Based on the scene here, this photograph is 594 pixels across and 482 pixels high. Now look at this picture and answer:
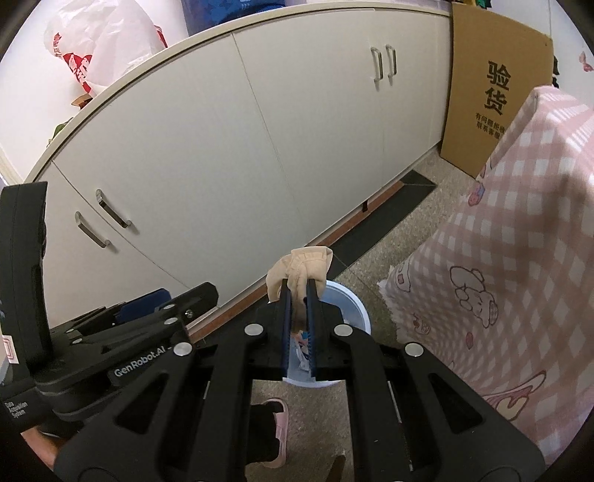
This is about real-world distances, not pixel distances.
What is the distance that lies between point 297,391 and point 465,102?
1.293 m

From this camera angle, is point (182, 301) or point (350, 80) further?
point (350, 80)

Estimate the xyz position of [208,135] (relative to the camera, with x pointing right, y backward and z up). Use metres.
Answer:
(-0.166, -0.375, 0.172)

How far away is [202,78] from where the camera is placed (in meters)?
0.298

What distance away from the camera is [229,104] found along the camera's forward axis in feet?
1.178

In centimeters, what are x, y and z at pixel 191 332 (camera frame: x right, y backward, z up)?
(-39.4, -71.5, -38.5)

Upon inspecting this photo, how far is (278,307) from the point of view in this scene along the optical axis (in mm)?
96

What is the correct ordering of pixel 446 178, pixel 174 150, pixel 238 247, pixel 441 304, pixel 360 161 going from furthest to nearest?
pixel 446 178 > pixel 360 161 > pixel 238 247 > pixel 174 150 > pixel 441 304

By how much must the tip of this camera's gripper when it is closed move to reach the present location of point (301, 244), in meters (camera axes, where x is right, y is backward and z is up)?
(0.010, -0.655, -0.017)

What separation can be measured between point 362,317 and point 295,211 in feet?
1.139

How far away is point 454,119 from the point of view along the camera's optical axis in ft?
2.633

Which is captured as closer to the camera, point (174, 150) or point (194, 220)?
point (174, 150)

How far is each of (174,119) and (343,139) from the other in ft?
1.432

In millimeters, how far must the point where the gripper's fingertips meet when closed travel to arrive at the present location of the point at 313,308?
35

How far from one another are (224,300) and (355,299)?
1.520ft

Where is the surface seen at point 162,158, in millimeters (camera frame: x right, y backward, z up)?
(-244, -344, 125)

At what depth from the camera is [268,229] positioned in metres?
0.636

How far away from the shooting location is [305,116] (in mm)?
475

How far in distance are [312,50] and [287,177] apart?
314 millimetres

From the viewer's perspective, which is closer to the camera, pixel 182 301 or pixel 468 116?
pixel 182 301

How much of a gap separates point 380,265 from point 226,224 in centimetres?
54.4

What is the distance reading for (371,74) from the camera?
1.601 ft

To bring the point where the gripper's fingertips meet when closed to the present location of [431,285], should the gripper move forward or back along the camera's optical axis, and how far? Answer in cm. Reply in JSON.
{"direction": "forward", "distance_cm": 11.0}

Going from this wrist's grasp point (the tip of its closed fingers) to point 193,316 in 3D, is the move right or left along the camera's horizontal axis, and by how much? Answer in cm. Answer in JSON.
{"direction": "left", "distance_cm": 6.5}

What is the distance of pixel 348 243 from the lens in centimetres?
86.2

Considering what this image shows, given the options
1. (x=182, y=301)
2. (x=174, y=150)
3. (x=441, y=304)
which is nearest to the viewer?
(x=182, y=301)

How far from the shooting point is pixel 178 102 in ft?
0.988
